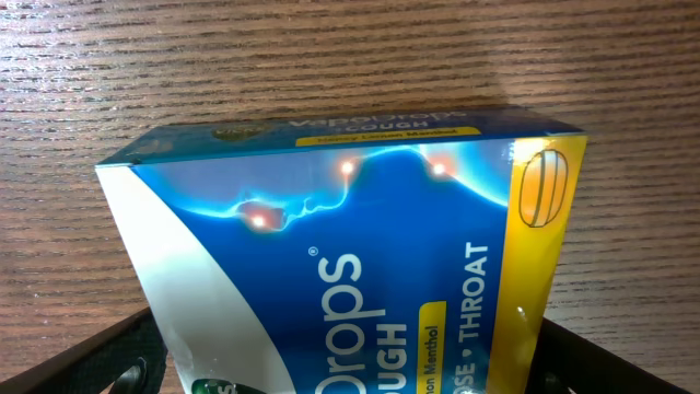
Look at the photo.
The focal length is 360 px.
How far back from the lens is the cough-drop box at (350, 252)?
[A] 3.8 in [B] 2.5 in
[B]
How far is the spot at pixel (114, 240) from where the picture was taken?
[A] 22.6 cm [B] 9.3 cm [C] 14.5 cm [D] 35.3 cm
[B]
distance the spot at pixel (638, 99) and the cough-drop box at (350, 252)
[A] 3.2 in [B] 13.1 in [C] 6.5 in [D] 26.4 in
[A]
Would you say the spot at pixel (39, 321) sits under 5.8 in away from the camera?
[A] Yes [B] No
[A]
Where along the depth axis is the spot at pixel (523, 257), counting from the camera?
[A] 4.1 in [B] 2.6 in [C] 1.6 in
[B]
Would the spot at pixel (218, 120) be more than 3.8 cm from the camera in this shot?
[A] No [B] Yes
[B]
